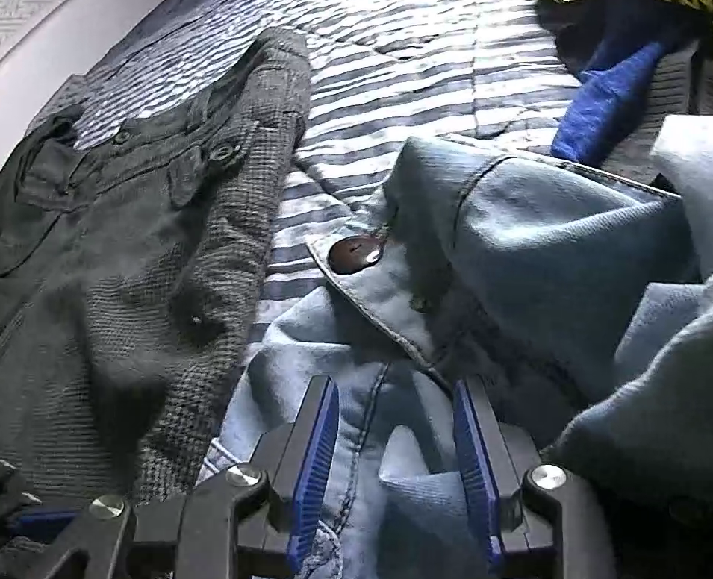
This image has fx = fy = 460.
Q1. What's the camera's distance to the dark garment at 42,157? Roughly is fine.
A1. roughly 18in

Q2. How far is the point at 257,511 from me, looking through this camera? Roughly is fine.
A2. roughly 3in

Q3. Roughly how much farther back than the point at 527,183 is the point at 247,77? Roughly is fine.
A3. roughly 7in

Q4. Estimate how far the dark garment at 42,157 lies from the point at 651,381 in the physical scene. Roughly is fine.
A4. roughly 25in

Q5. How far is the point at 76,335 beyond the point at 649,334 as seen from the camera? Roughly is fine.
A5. roughly 7in

